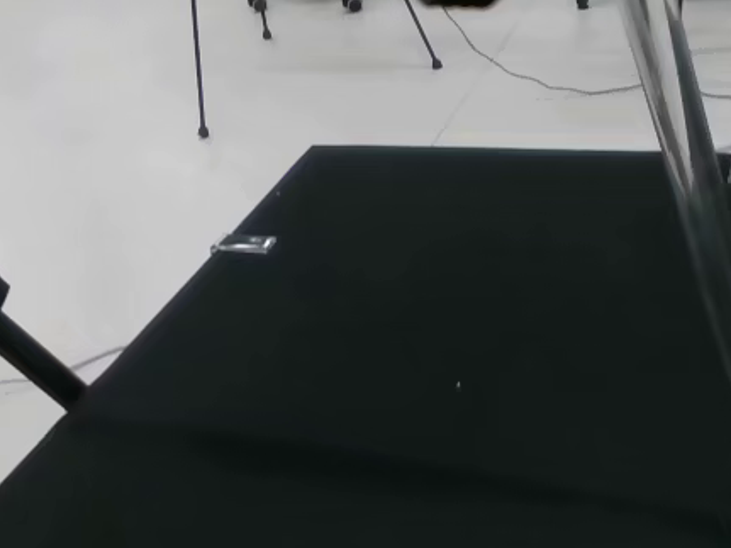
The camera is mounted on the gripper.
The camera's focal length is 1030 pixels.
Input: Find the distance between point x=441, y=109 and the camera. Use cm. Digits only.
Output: 259.3
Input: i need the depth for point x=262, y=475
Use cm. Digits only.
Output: 54.8
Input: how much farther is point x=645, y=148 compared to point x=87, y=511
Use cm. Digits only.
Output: 170.0
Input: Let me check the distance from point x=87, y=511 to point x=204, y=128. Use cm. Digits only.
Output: 225.5
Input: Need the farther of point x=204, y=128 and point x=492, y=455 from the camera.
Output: point x=204, y=128
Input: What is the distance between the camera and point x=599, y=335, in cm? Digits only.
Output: 59.1
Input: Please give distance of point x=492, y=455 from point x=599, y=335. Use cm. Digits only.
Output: 10.9
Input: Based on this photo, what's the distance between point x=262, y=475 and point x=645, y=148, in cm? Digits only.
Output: 186.9
